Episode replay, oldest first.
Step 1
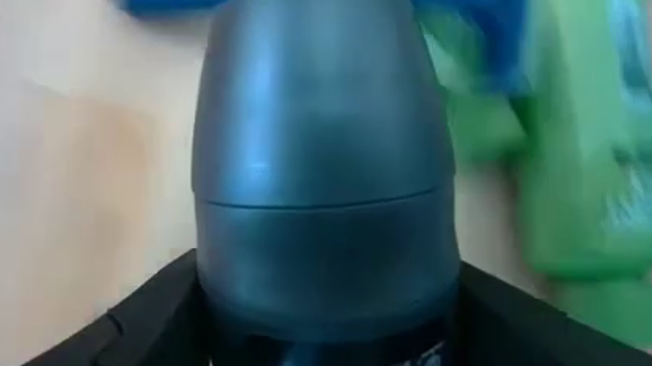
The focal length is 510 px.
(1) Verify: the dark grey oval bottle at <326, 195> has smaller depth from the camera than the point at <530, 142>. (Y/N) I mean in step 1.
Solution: Y
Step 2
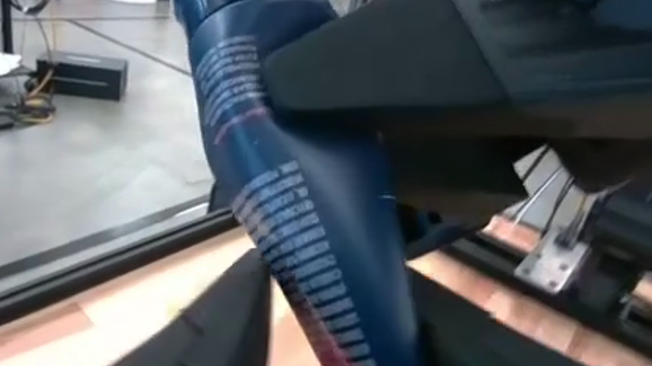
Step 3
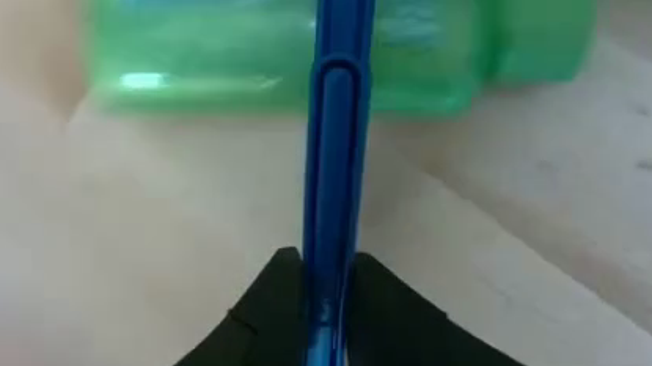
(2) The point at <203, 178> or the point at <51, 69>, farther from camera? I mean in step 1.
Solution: the point at <51, 69>
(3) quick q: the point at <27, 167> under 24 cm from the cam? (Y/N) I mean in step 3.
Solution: Y
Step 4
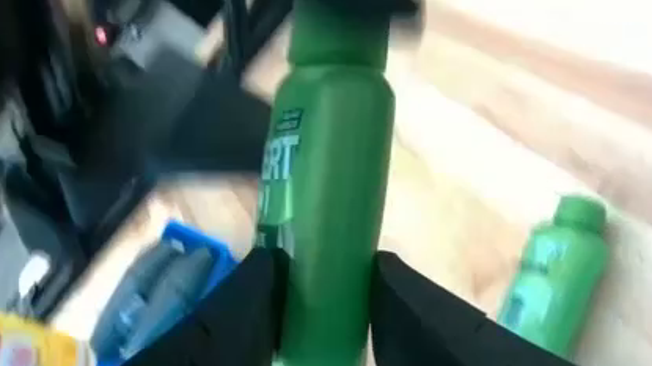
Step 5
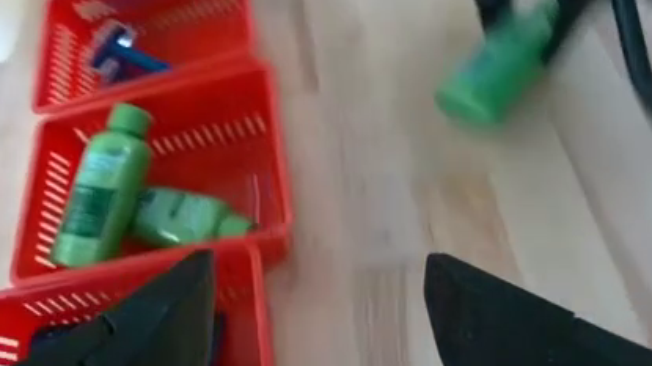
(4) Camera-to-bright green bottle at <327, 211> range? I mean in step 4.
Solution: 9.7 cm
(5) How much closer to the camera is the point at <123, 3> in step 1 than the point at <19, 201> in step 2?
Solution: 185.4 cm
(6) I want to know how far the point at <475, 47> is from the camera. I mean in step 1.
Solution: 13.9 cm
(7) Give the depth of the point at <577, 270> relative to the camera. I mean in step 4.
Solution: 27.7 cm
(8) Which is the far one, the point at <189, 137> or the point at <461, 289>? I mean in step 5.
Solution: the point at <189, 137>
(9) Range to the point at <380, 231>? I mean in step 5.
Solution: 31.4 cm
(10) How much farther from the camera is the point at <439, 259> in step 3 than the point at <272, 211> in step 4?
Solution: 2.5 cm
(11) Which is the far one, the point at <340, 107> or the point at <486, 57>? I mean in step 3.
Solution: the point at <486, 57>
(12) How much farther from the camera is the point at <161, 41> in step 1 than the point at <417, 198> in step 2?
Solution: 2.2 cm
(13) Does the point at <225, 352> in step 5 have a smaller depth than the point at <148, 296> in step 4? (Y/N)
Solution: Y
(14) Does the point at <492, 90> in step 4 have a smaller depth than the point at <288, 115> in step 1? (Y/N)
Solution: N
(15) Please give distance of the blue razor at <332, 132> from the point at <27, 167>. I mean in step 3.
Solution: 9.3 cm
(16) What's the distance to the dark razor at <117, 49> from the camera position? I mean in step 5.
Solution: 37.2 cm
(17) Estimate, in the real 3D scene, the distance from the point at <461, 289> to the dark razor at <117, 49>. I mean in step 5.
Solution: 35.6 cm
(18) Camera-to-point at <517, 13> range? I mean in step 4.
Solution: 41.5 cm
